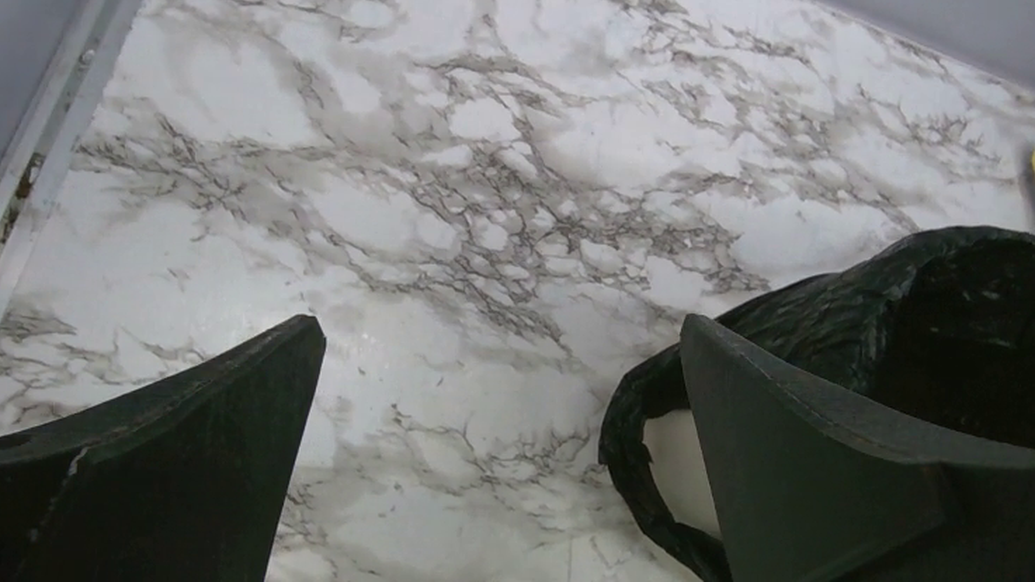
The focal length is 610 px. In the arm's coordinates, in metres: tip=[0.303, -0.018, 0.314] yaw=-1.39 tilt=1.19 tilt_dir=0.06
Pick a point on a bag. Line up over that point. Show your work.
Bag: pixel (964, 328)
Spot straight below the gripper: (392, 399)
Offset right in the picture ≈ 0.296 m
Offset up in the picture ≈ 0.030 m
Picture right, in the arm's axes = (cos(yaw), sin(yaw)) = (cos(-1.39), sin(-1.39)) = (0.180, -0.984)
Picture up, in the arm's axes = (-sin(yaw), cos(yaw)) = (0.984, 0.180)
Move = offset right · picture right + offset up · picture up = 0.296 · (0.180, -0.984) + 0.030 · (0.984, 0.180) = (0.083, -0.286) m
New position = tip + move = (0.303, -0.018) + (0.083, -0.286) = (0.386, -0.304) m
Length of the move = √(0.083² + (-0.286)²) = 0.298 m
Lined up to begin with (within 0.02 m)? 0.298 ≥ 0.02, so no
